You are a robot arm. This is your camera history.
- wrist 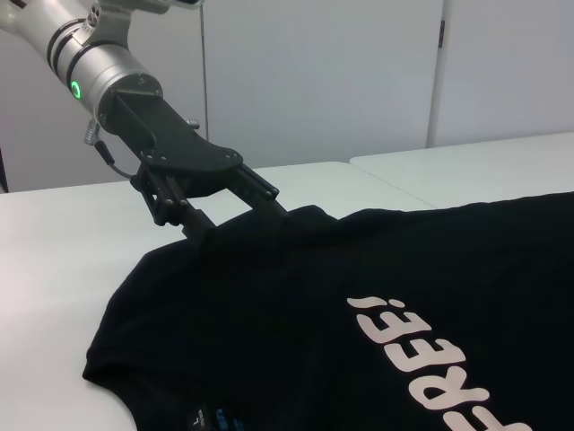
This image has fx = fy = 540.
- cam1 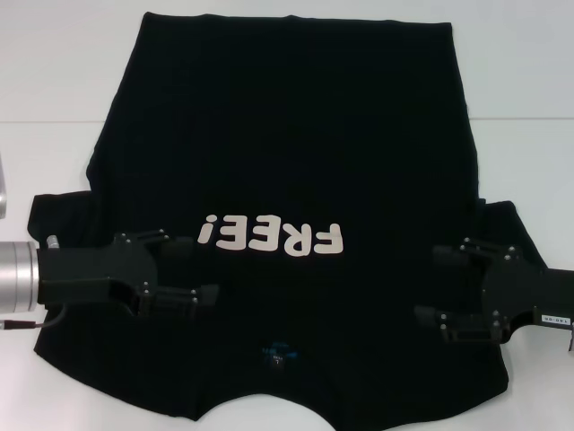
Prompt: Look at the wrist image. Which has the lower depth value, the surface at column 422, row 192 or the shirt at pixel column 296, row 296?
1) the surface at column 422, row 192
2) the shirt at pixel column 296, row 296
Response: 2) the shirt at pixel column 296, row 296

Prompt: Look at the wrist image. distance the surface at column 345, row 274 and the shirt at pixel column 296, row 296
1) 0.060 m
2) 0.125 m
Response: 1) 0.060 m

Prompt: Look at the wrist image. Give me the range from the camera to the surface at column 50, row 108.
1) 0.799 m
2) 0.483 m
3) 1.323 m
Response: 1) 0.799 m

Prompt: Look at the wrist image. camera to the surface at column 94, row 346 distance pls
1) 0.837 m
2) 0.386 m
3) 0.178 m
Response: 2) 0.386 m

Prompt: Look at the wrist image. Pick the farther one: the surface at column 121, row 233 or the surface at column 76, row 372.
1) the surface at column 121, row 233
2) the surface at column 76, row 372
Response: 1) the surface at column 121, row 233

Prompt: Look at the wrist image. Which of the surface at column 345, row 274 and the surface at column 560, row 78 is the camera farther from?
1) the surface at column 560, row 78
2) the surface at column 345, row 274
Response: 1) the surface at column 560, row 78

